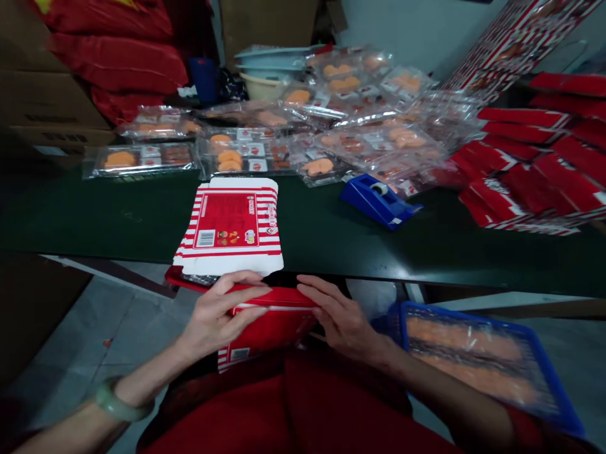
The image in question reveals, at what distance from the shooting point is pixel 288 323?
260 mm

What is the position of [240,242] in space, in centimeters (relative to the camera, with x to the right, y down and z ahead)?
(-10.3, 3.3, 32.2)

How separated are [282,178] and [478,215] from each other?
0.453m

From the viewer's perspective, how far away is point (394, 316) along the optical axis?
2.683ft

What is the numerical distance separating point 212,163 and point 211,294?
387 mm

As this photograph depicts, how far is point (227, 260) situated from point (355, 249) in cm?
21.9

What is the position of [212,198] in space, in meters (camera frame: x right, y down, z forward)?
(-0.176, -0.073, 0.379)

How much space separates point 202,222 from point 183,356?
241mm

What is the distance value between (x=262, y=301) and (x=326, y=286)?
0.078 metres

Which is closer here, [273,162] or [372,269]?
[372,269]

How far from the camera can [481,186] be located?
1.573 ft

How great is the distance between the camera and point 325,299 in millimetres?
233

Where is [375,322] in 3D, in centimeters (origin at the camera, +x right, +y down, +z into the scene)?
(30.8, 54.2, 88.2)

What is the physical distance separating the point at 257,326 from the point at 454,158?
0.694 m

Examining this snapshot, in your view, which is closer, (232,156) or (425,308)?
(232,156)

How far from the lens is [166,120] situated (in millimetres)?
534

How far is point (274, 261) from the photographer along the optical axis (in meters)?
0.303

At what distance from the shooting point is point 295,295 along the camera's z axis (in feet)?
0.771

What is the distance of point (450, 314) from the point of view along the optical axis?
81.8 cm

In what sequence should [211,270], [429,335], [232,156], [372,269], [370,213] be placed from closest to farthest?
[211,270] < [372,269] < [370,213] < [232,156] < [429,335]

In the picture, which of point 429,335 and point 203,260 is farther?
point 429,335

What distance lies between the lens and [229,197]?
1.278 feet

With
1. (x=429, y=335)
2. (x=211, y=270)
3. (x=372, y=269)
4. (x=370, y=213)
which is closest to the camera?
(x=211, y=270)
